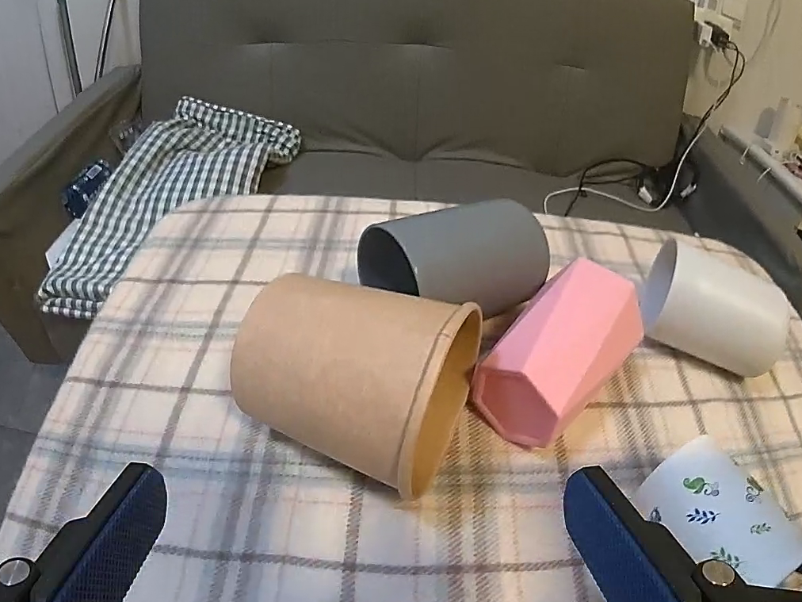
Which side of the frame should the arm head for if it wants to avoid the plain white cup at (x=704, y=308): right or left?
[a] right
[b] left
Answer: [b]
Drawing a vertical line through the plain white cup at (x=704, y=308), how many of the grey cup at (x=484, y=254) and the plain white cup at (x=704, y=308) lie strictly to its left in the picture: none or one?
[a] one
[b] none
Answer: [a]
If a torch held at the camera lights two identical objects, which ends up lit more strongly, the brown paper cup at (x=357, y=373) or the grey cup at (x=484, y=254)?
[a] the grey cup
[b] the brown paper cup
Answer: [b]
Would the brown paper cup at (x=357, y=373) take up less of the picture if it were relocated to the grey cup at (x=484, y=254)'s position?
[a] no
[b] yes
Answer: [b]
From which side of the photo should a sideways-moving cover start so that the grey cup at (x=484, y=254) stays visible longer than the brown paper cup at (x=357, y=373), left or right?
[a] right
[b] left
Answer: [b]
